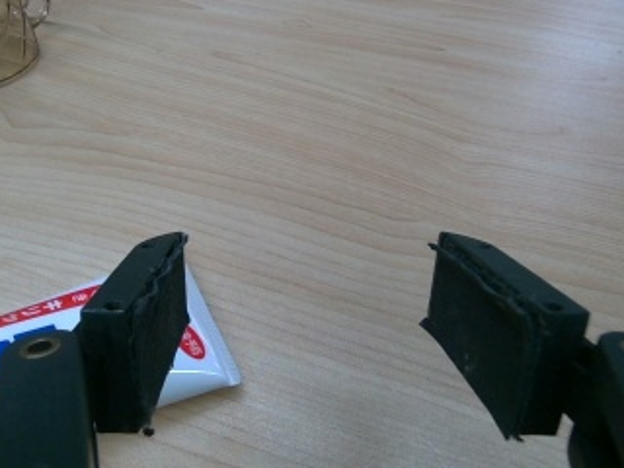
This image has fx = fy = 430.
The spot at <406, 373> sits 15.6 centimetres from the camera.
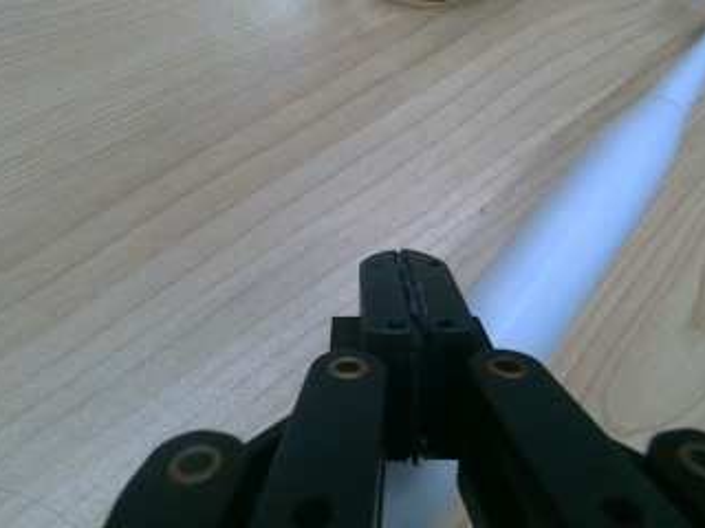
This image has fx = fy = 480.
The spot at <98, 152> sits 14.3 centimetres from the camera.
